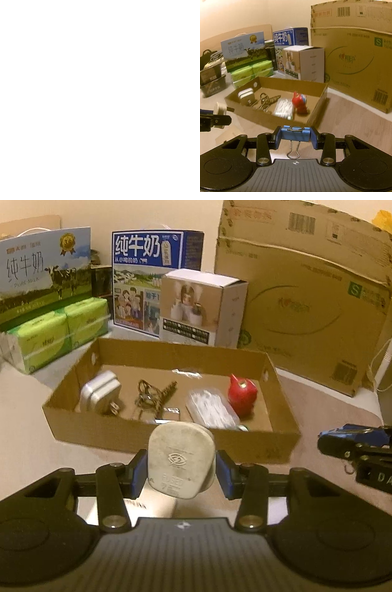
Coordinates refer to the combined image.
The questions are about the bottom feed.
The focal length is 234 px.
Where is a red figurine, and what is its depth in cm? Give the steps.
Pixel: (241, 391)
Edges: (227, 395), (256, 399)
Span in pixels = sqrt((256 - 227)^2 + (399 - 395)^2) = 29 px
Physical span ≈ 4.4 cm
Distance from the camera = focal length * physical span / span in pixels = 234 * 4.4 / 29 = 35.5 cm
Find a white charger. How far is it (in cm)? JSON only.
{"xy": [100, 395], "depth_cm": 30.3}
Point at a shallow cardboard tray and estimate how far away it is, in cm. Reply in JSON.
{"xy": [127, 426], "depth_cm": 26.3}
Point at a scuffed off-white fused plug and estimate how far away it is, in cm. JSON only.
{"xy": [181, 459], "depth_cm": 13.6}
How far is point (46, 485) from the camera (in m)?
0.077
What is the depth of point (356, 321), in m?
0.358
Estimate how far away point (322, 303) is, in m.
0.382
